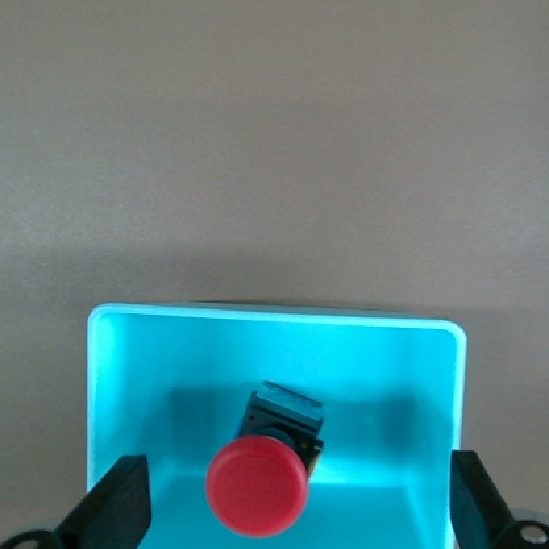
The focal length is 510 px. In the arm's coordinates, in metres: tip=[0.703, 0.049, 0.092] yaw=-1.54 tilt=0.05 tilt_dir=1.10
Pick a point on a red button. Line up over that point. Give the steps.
Red button: at (257, 486)
Going straight down, the gripper lands at: (322, 379)
Error right in the picture: about -0.020 m
Error up in the picture: about -0.017 m
Picture right, in the arm's axes = (cos(yaw), sin(yaw)) = (cos(-1.54), sin(-1.54)) = (0.031, -1.000)
Picture up, in the arm's axes = (-sin(yaw), cos(yaw)) = (1.000, 0.031)
Move = error right * picture right + error up * picture up = -0.020 * (0.031, -1.000) + (-0.017) * (1.000, 0.031) = (-0.018, 0.019) m
Goal = tip + move = (0.703, 0.049) + (-0.018, 0.019) = (0.685, 0.068) m
Length of the move = sqrt((-0.018)^2 + 0.019^2) = 0.026 m
Already lined up (within 0.02 m)? 0.026 >= 0.02, so no
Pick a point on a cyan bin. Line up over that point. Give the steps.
Cyan bin: at (271, 316)
Going straight down, the gripper lands at: (322, 379)
Error right in the picture: about -0.015 m
Error up in the picture: about 0.043 m
Picture right, in the arm's axes = (cos(yaw), sin(yaw)) = (cos(-1.54), sin(-1.54)) = (0.031, -1.000)
Picture up, in the arm's axes = (-sin(yaw), cos(yaw)) = (1.000, 0.031)
Move = error right * picture right + error up * picture up = -0.015 * (0.031, -1.000) + 0.043 * (1.000, 0.031) = (0.043, 0.016) m
Goal = tip + move = (0.703, 0.049) + (0.043, 0.016) = (0.746, 0.065) m
Length of the move = sqrt(0.043^2 + 0.016^2) = 0.046 m
Already lined up (within 0.02 m)? 0.046 >= 0.02, so no
